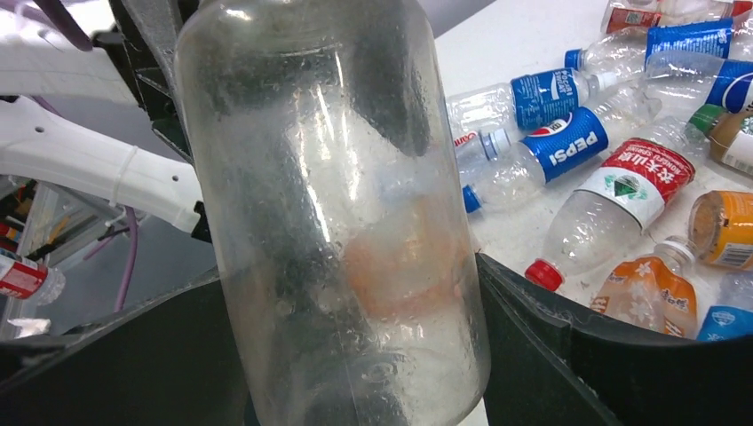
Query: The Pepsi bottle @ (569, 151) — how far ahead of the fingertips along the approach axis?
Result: Around 0.234 metres forward.
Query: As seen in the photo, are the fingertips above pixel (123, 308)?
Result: Yes.
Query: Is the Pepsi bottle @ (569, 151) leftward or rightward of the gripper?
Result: Confirmed: right.
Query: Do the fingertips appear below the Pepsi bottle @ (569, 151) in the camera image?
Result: Yes.
